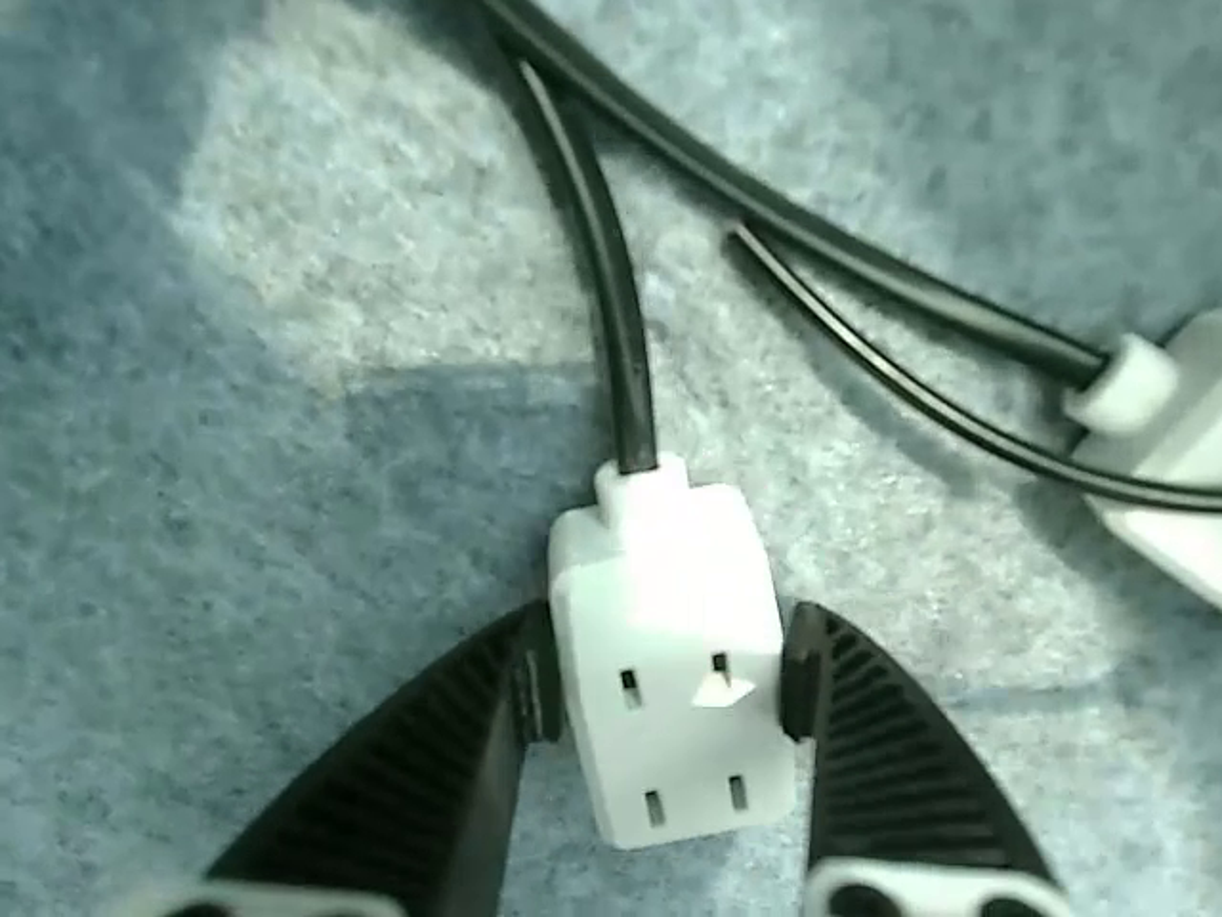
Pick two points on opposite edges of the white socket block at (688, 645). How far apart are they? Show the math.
Actual size ≈ 2.8 cm
Edge pixels: (561, 666), (782, 630)
Apparent size = √((782 − 561)² + (666 − 630)²) = 224 px
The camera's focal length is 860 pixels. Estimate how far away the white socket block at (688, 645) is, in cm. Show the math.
Depth = focal length × actual size / apparent size = 860 × 2.8 / 224 = 10.8 cm
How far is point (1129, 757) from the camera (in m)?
0.14
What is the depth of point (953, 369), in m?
0.11
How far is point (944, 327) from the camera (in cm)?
10.5
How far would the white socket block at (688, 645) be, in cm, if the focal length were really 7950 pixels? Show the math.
Depth = focal length × actual size / apparent size = 7950 × 2.8 / 224 = 99.4 cm
